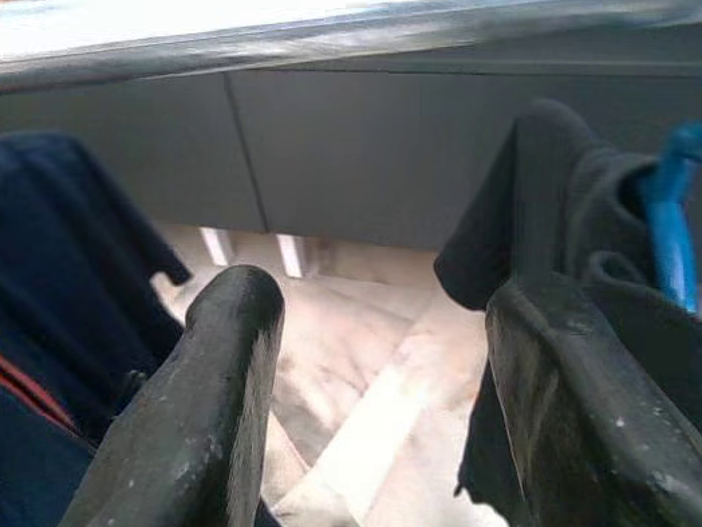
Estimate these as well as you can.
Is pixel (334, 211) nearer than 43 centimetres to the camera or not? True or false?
false

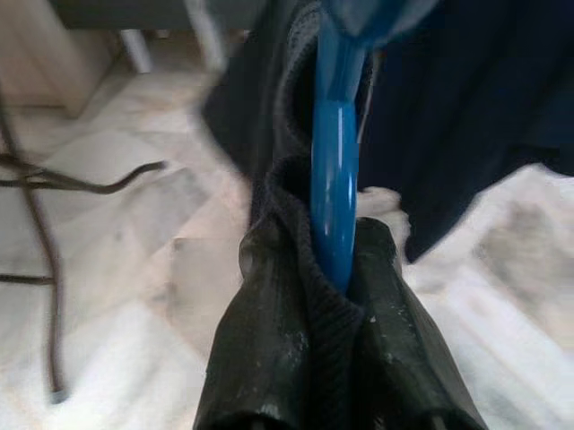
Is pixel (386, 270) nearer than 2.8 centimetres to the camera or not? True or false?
false

